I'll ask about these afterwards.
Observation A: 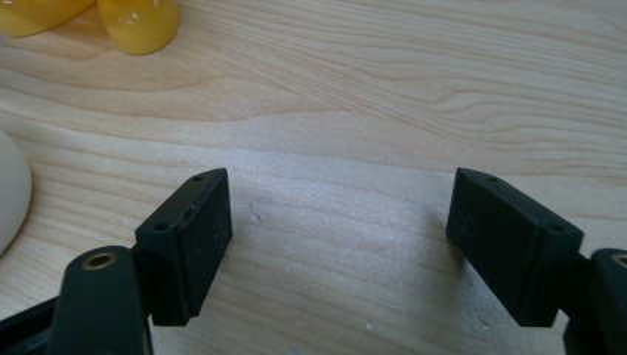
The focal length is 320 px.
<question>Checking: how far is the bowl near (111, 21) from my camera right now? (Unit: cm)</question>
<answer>13.4</answer>
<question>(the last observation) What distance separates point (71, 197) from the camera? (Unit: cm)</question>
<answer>11.1</answer>
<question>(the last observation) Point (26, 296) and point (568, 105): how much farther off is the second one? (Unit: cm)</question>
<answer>3.3</answer>
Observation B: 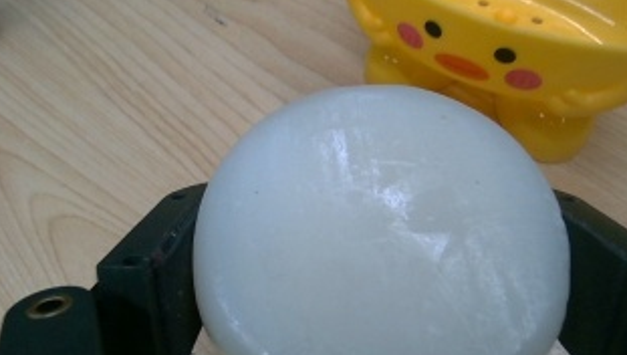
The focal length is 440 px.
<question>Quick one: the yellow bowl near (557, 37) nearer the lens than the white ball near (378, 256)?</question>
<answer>No.</answer>
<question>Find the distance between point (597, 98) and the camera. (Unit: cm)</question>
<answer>11.8</answer>
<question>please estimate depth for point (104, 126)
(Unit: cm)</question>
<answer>18.1</answer>
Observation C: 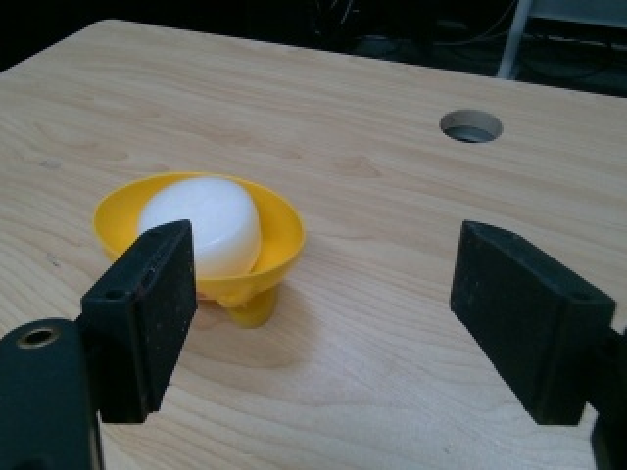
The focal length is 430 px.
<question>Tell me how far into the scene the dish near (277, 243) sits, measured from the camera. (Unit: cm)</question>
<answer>23.9</answer>
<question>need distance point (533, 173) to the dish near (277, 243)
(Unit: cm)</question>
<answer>20.4</answer>
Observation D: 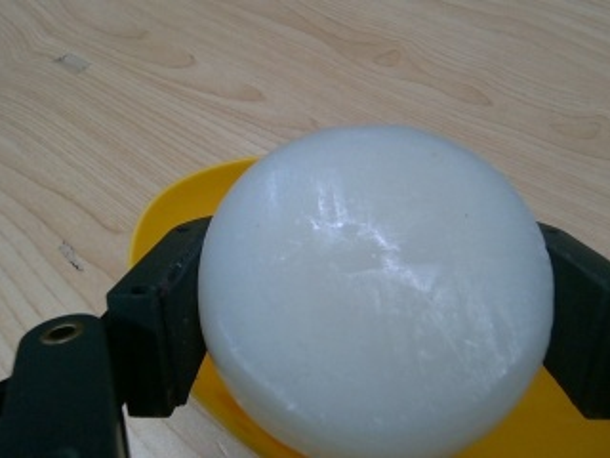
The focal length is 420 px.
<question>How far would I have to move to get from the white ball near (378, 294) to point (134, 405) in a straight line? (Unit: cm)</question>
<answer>4.5</answer>
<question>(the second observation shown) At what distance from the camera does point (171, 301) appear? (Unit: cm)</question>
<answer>7.3</answer>
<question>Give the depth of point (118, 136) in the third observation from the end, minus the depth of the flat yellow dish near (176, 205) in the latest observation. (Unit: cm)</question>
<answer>5.5</answer>
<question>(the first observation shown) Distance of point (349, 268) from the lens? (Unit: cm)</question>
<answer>9.9</answer>
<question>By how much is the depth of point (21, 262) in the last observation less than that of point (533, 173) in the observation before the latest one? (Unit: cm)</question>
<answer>13.7</answer>
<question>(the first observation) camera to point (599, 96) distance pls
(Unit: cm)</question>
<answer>13.1</answer>
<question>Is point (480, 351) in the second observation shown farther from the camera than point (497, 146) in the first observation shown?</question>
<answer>No.</answer>
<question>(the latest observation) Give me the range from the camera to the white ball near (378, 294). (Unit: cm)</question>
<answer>6.7</answer>
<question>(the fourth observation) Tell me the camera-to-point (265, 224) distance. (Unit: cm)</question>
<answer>7.4</answer>
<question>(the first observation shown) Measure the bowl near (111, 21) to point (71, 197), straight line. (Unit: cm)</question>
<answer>7.6</answer>
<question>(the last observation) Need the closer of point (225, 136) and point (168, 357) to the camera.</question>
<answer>point (168, 357)</answer>
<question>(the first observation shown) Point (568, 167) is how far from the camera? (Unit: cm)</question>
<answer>11.6</answer>
